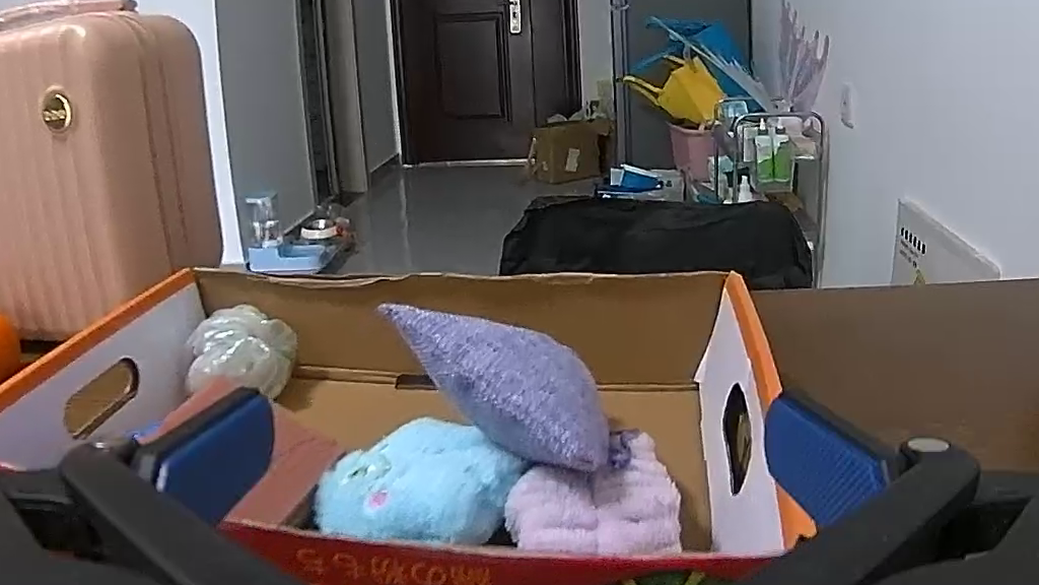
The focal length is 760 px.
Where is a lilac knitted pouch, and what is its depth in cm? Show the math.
Pixel: (522, 385)
Endpoints: (379, 308), (608, 438)
Apparent size = √((608 - 379)² + (438 - 308)²) = 263 px
Physical size ≈ 9.3 cm
Distance from the camera = focal length · physical size / apparent size = 760 · 9.3 / 263 = 26.9 cm
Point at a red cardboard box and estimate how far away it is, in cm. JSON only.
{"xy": [674, 348], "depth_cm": 40.4}
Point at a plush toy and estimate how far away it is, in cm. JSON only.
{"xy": [431, 481], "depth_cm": 26.2}
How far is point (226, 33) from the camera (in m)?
2.642
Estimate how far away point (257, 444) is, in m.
0.118
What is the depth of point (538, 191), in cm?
411.5
